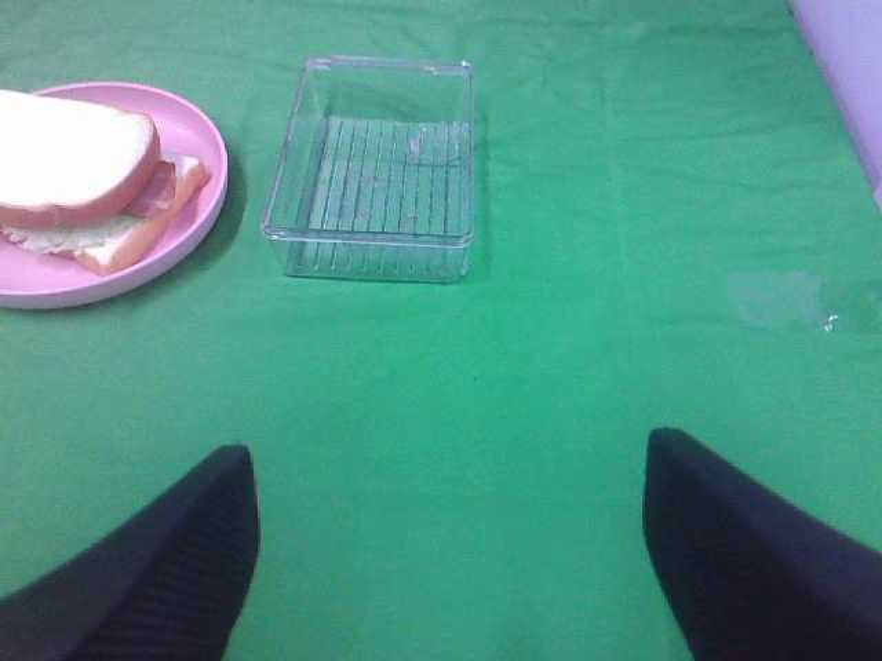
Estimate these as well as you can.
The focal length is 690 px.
> From fingertips to the tray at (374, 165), what's the distance?
43.5 cm
> How far do the fingertips need to slide left or right to match up with the sandwich?
21.9 cm to the left
> How far does the sandwich lie from the point of view of this shot?
43.9 cm
